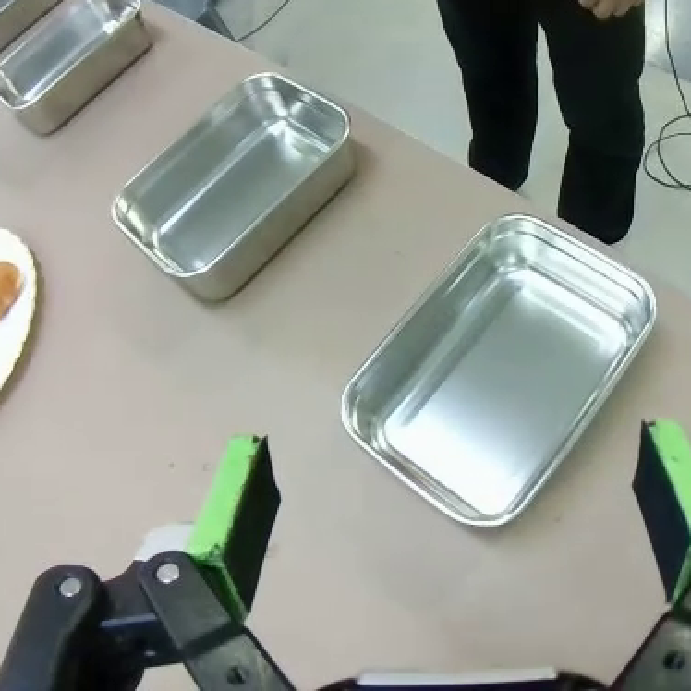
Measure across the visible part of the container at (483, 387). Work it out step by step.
Actual size ~ 18.8 cm
Edges: (407, 482), (590, 250)
Size in the image = sqrt((590 - 407)**2 + (482 - 250)**2) = 295 px
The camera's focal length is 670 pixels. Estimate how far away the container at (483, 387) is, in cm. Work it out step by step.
Distance = focal length * actual size / size in the image = 670 * 18.8 / 295 = 42.7 cm
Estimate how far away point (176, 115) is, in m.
0.619
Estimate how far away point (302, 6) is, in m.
2.164
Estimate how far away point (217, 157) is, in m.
0.561
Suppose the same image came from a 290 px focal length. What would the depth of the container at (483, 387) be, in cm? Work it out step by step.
Distance = focal length * actual size / size in the image = 290 * 18.8 / 295 = 18.5 cm
